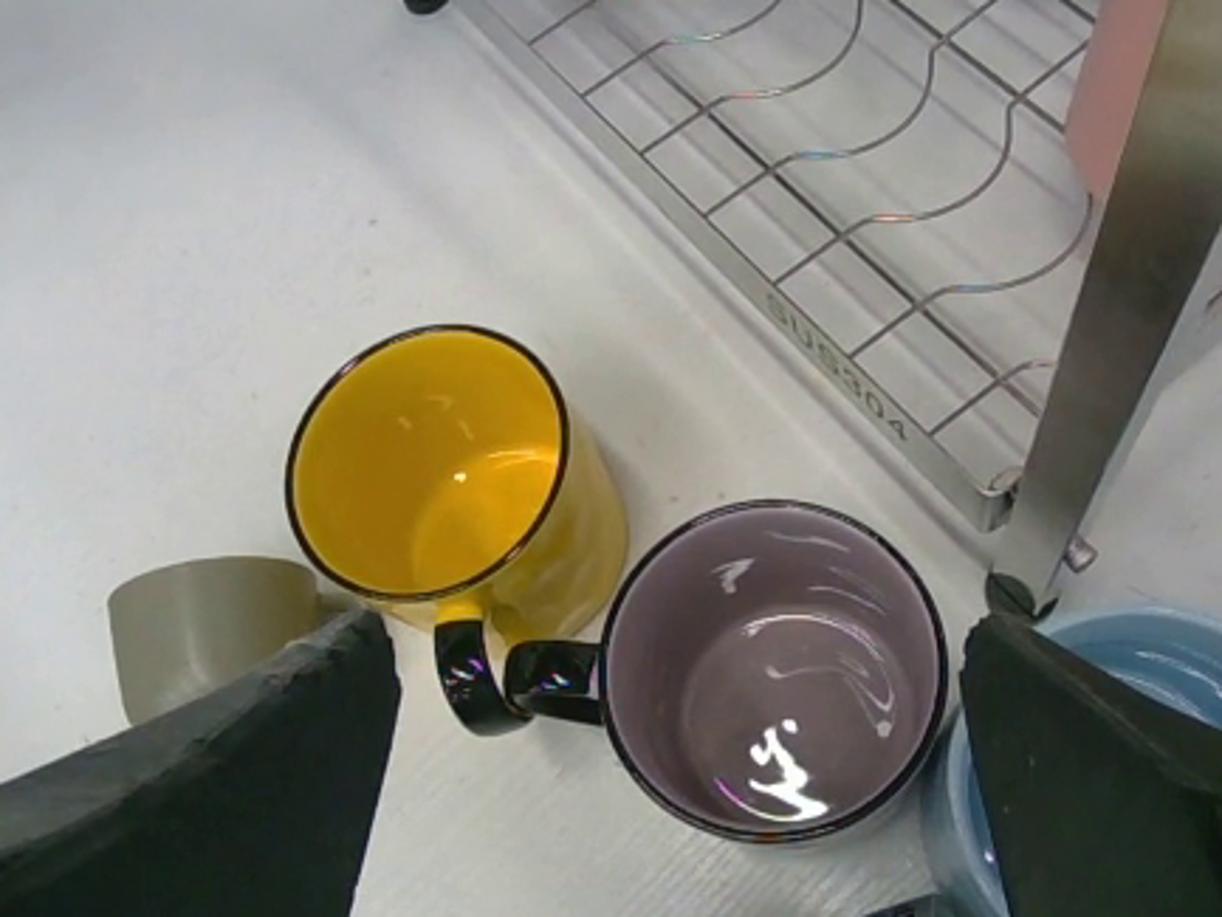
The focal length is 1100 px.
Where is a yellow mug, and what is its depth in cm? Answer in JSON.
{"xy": [450, 495], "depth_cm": 40.2}
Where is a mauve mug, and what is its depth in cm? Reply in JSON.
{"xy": [763, 684], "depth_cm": 35.2}
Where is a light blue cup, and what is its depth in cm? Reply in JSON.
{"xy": [1198, 664], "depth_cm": 26.9}
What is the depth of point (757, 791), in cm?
34.4
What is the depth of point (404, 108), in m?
0.489
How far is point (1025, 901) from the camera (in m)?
0.124
